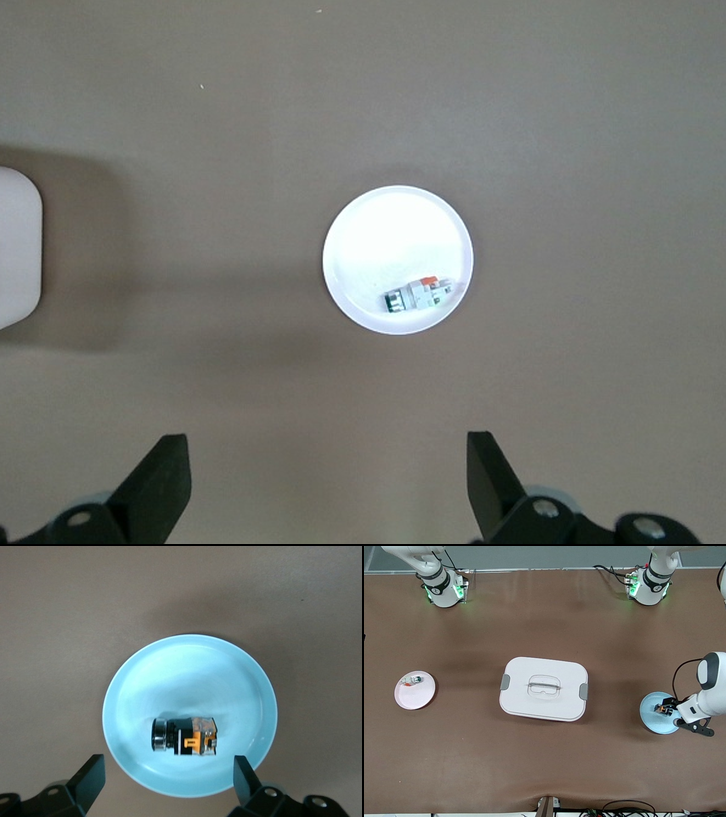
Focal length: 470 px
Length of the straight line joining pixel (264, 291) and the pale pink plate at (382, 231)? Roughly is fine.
Around 0.17 meters, point to point.
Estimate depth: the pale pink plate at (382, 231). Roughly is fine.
Approximately 0.58 meters.
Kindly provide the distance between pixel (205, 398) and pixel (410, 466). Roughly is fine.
Estimated: 0.29 meters.
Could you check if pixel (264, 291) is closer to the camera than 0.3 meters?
No.
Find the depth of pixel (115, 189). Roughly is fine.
Approximately 0.59 meters.
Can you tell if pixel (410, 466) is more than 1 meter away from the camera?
No.
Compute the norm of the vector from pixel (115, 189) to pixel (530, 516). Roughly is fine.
approx 0.62 meters
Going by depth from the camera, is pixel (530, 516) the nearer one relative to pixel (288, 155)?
Yes.
